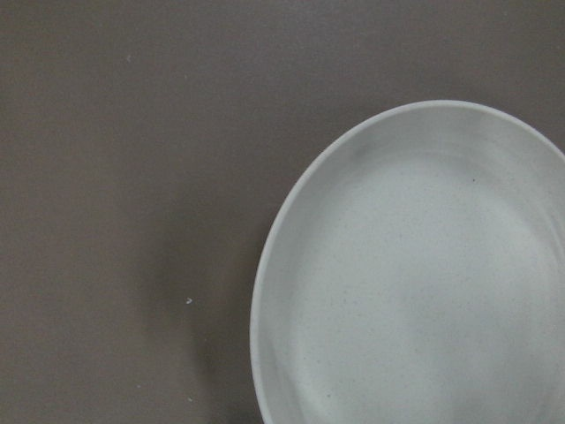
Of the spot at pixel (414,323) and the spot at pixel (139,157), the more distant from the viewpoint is the spot at pixel (414,323).
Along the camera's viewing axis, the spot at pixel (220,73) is 0.185 m out.
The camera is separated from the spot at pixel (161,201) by 0.172 m.
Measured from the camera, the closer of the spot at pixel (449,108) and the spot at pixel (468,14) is the spot at pixel (449,108).
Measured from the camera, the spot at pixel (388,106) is 0.211 m away.
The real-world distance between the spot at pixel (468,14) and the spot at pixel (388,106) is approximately 0.080 m.
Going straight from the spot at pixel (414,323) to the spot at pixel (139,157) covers 0.150 m.
